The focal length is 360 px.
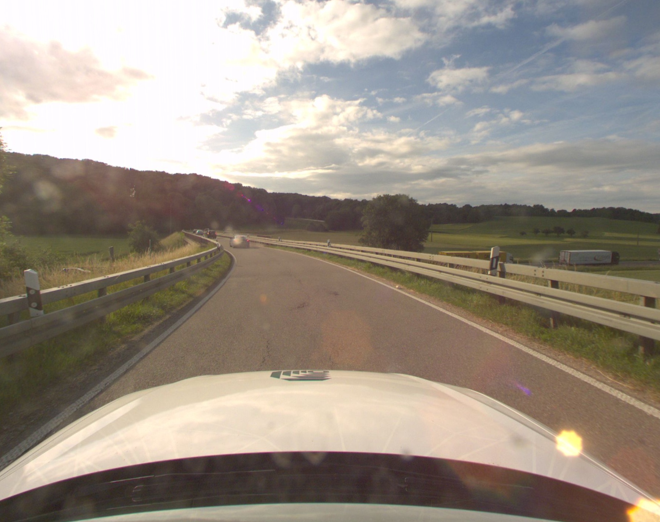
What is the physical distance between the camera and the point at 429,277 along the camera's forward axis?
10474 millimetres

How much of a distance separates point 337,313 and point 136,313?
3.90 m

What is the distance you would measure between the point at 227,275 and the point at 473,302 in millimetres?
9812

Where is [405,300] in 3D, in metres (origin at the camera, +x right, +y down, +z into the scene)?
(1.65, 0.85, 8.23)

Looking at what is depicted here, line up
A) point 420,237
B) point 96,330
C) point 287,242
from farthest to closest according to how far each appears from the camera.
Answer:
point 420,237 → point 287,242 → point 96,330

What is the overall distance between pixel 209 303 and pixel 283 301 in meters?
1.78

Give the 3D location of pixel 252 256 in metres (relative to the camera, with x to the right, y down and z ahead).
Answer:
(-5.77, -0.32, 26.11)

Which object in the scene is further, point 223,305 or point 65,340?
point 223,305

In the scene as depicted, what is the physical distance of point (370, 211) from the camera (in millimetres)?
56572

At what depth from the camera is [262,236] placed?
163ft

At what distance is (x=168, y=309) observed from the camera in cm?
761

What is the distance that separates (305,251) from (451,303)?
69.0ft

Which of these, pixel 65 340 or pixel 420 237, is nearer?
pixel 65 340

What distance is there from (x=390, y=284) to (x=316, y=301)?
135 inches

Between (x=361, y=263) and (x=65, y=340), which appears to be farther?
(x=361, y=263)

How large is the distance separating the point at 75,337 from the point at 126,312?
1.67m

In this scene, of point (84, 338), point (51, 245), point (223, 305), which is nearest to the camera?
point (84, 338)

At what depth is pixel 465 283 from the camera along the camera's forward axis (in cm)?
774

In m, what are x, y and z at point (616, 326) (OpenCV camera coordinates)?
(3.15, 0.70, 4.37)

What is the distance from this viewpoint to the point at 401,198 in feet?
173

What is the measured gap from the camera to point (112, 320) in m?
6.14

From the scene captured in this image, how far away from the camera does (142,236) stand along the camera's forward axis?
74.4 metres

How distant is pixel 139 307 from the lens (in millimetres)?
7053
